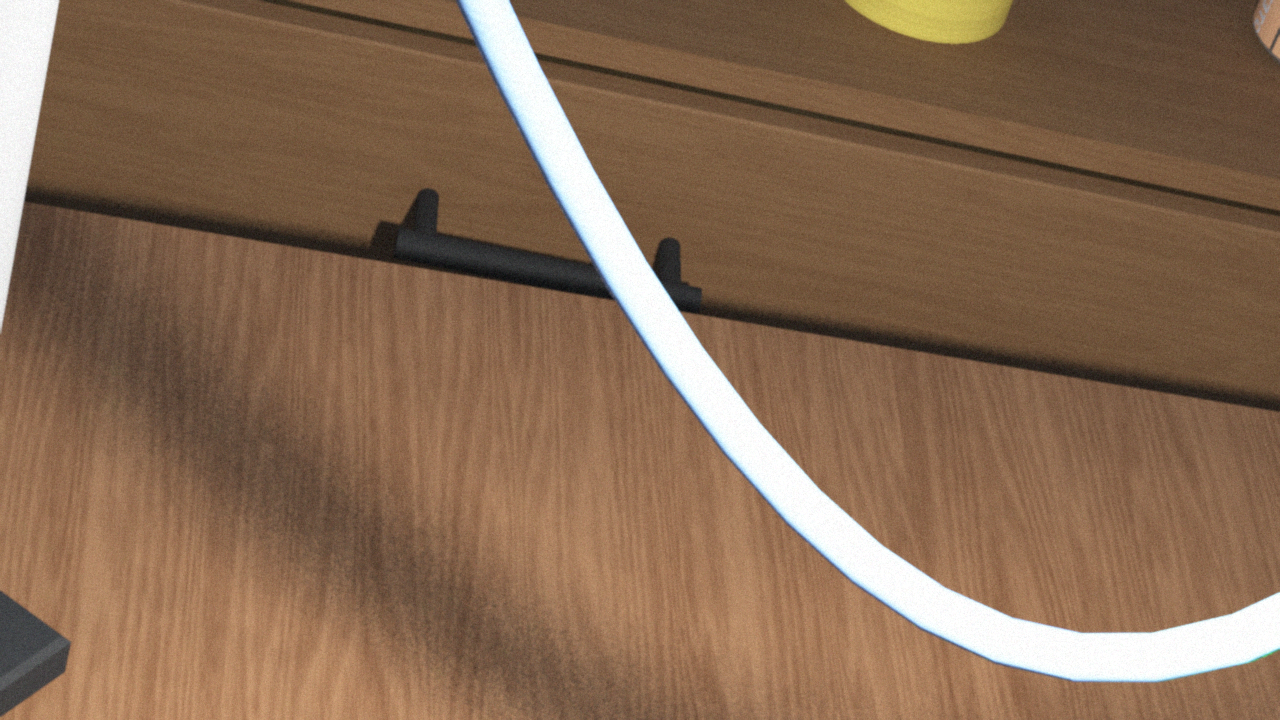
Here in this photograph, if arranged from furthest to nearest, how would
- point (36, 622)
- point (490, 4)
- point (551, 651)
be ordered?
point (551, 651) → point (36, 622) → point (490, 4)

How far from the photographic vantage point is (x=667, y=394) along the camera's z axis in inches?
39.48

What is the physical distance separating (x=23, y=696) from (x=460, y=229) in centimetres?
37.3

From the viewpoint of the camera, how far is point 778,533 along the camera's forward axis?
3.169 ft

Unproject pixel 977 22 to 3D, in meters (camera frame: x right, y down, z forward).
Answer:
(0.122, -0.122, 1.188)

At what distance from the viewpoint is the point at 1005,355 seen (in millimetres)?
1210

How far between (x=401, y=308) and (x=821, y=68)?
22.2cm

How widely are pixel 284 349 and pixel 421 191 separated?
0.197m

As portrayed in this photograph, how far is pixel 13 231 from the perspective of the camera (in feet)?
2.436

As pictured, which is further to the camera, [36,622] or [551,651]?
[551,651]

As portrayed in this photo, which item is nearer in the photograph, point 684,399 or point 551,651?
point 684,399

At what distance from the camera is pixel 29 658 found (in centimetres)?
83.0

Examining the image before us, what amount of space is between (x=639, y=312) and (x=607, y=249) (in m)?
0.014

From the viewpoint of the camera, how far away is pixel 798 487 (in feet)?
2.083

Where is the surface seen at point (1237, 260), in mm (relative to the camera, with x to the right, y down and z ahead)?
(215, -36, 1183)

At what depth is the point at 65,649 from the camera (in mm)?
840

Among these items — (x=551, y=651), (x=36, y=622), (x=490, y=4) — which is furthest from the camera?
(x=551, y=651)

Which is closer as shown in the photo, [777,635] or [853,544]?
[853,544]

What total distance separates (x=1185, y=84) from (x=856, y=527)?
611 mm

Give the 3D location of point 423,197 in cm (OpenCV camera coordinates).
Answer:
(-7.6, -5.7, 115.6)

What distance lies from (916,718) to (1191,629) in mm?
328

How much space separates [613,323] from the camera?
1023mm

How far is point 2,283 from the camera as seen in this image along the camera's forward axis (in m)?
0.750
